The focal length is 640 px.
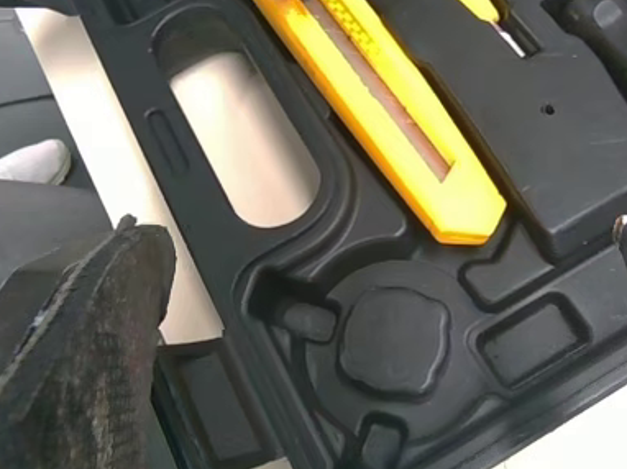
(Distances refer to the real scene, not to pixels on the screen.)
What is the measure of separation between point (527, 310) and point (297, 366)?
0.058 meters

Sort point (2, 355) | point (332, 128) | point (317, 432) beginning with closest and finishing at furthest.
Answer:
1. point (2, 355)
2. point (317, 432)
3. point (332, 128)

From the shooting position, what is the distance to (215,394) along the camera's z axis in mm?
142

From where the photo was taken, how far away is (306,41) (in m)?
0.184

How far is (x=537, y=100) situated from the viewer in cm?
17.0

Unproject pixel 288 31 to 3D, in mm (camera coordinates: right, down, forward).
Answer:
(-8, -60, 188)

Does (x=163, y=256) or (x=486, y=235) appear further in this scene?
(x=486, y=235)

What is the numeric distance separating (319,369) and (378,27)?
3.92 inches

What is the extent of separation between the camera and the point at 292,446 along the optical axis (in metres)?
0.142

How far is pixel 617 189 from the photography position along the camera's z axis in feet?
0.516

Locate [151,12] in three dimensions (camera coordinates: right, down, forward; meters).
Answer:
(-0.056, -0.077, 0.221)

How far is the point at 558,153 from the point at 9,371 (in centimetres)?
14.2

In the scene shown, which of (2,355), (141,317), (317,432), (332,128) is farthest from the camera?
(332,128)

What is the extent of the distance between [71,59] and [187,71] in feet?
0.157

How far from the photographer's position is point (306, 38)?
18.5cm

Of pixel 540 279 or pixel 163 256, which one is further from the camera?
pixel 540 279

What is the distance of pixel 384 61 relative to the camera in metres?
0.181

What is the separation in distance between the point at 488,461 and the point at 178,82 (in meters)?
0.151

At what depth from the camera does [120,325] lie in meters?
0.080

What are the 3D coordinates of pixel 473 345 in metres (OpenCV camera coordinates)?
(0.039, 0.027, 0.157)

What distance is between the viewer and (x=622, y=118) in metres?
0.164

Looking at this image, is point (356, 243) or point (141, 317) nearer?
point (141, 317)

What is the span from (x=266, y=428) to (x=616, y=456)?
79 millimetres
